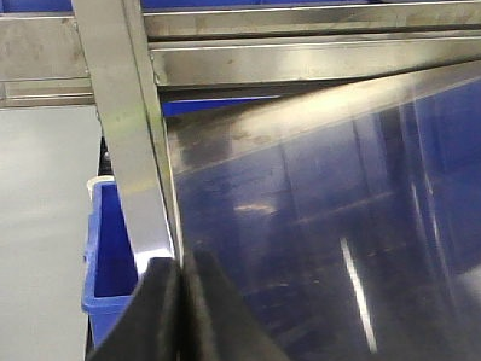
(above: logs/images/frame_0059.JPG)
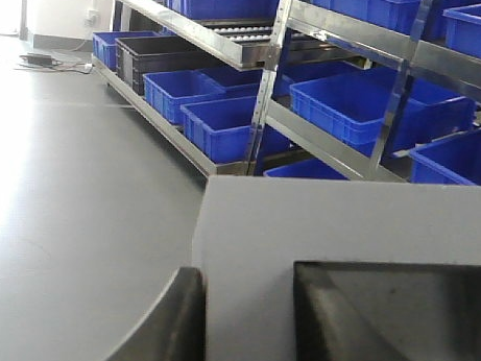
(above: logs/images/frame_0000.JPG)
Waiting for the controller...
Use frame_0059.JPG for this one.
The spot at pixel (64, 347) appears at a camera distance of 1.54 m.
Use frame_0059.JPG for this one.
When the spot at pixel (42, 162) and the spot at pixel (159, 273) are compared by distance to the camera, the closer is the spot at pixel (159, 273).
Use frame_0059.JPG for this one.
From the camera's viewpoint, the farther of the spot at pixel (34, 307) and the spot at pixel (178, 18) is the spot at pixel (34, 307).
